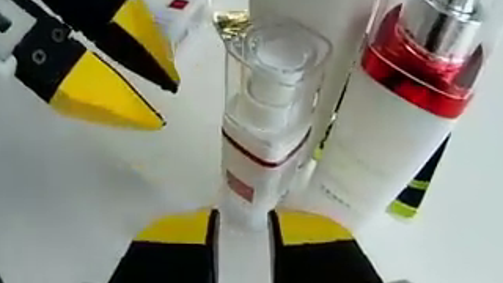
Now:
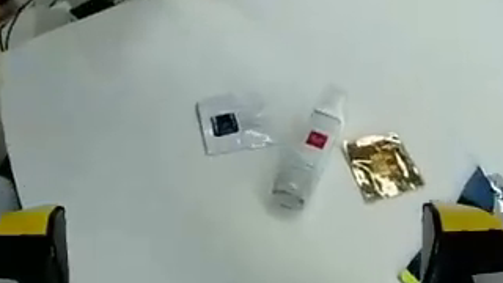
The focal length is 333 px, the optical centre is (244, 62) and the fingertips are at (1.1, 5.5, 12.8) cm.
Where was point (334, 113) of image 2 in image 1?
out of view
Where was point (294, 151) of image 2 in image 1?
[157, 13]
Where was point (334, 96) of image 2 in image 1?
out of view
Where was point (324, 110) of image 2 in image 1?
out of view
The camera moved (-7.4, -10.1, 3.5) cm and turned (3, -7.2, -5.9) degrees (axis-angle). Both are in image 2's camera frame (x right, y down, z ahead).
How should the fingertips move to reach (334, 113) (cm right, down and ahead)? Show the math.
Same point in image 1: out of view, so can't triangulate
Depth: about 27.7 cm
Right of the camera: about 7.7 cm
Down from the camera: about 4.5 cm
From the fingertips = (right, down, depth) - fingertips = (7.7, 4.5, 27.7) - (1.1, 5.5, 12.8) = (6.6, -1.0, 14.9) cm
If I closed now, would that point be between the fingertips? no
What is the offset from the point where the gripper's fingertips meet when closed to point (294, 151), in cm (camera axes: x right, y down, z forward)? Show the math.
Same point in image 1: (157, 13)
Lens distortion: small
Corrected for the turn = (157, 13) rotated by (-3, 7.2, 5.9) degrees = (205, 25)
Shift in y = 25 - 151 = -126 px
Pixels from centre = 25 - 62 = -37 px
Depth = (focal length * move down - pixels from centre * move ahead) / shift = (333 * (-10.1) - (-37) * 3.5) / (-126) = (-3363.3 - (-129.5)) / (-126) = -3233.8 / (-126) = 25.7 cm
Right of the camera: about 4.0 cm
Down from the camera: about 7.1 cm
From the fingertips = (right, down, depth) - fingertips = (4.0, 7.1, 25.7) - (1.1, 5.5, 12.8) = (2.9, 1.6, 12.9) cm
If I closed now, would that point be between the fingertips? no
